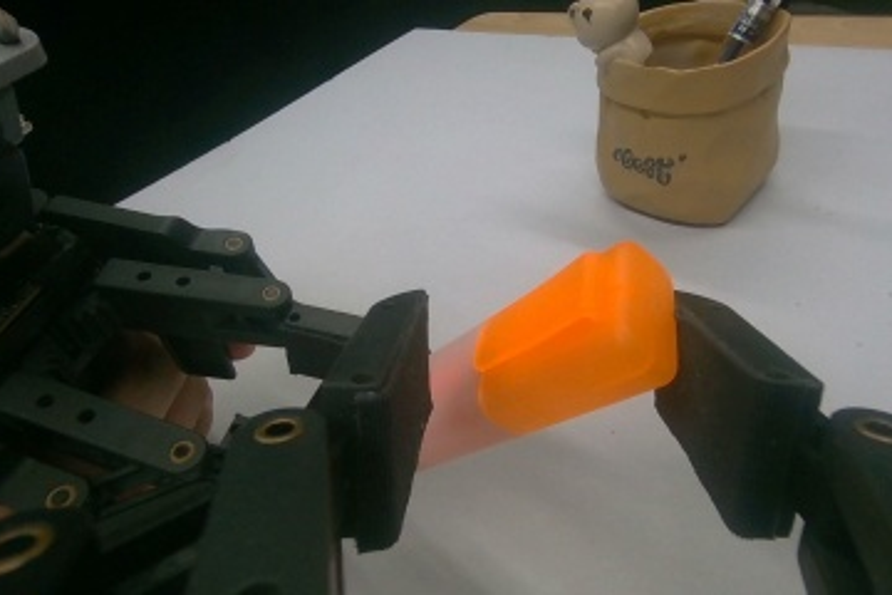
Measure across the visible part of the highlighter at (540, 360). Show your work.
True size ≈ 2.3 cm
Edge pixels: (519, 301), (562, 420)
Size in the image = √((562 − 519)² + (420 − 301)²) = 127 px
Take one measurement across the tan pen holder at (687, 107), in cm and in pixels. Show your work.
True size ≈ 7.4 cm
Edge pixels: (601, 107), (777, 117)
Size in the image = √((777 − 601)² + (117 − 107)²) = 176 px
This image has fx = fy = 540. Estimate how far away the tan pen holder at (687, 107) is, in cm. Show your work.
Distance from the camera = focal length × true size ÷ size in the image = 540 × 7.4 ÷ 176 = 22.7 cm
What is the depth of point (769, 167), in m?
0.246
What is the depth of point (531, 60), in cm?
45.7
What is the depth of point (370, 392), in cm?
7.0
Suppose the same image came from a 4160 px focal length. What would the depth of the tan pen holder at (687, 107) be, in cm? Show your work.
Distance from the camera = focal length × true size ÷ size in the image = 4160 × 7.4 ÷ 176 = 174.9 cm
